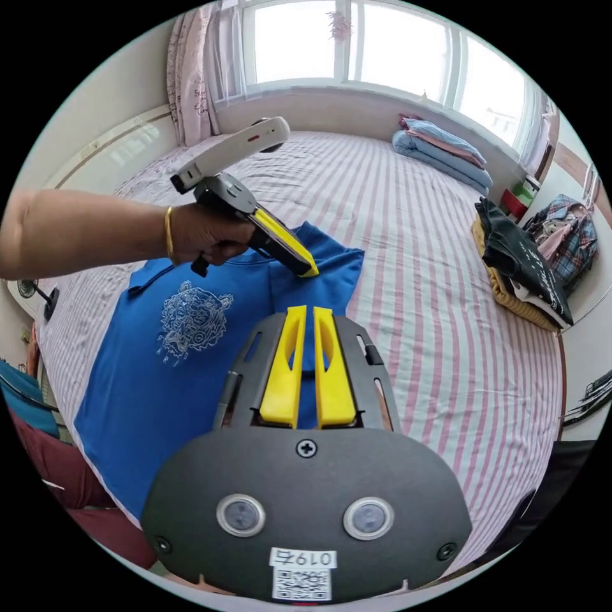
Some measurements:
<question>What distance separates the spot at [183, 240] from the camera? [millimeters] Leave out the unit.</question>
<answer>153</answer>
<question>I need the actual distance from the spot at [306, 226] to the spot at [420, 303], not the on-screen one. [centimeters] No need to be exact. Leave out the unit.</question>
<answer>23</answer>
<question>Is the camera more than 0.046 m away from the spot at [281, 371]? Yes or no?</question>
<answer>Yes.</answer>
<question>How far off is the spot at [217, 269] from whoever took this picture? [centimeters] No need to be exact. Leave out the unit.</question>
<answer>28</answer>
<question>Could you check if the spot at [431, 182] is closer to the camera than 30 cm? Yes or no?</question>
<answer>No.</answer>
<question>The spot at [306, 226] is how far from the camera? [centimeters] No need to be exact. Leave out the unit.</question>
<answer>29</answer>
